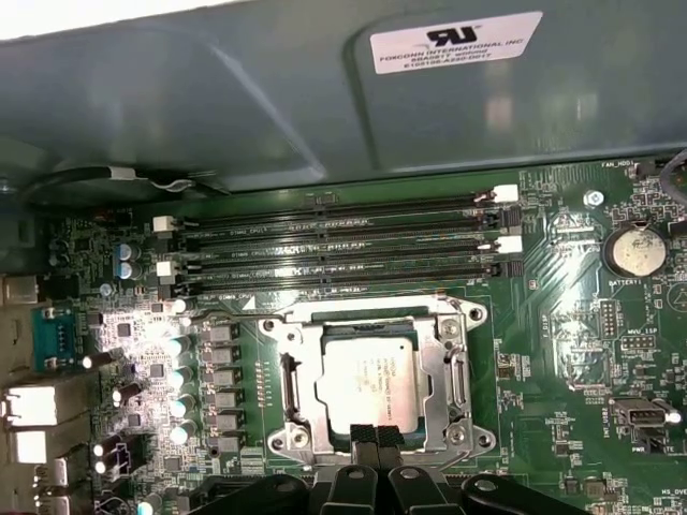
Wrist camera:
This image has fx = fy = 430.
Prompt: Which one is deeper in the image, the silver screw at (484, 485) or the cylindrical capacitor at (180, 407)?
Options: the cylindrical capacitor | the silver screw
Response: the cylindrical capacitor

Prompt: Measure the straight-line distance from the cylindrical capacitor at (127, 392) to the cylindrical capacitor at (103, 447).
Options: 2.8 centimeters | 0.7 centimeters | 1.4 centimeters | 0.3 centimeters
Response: 2.8 centimeters

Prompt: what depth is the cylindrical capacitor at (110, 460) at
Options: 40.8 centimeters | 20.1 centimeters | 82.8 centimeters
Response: 20.1 centimeters

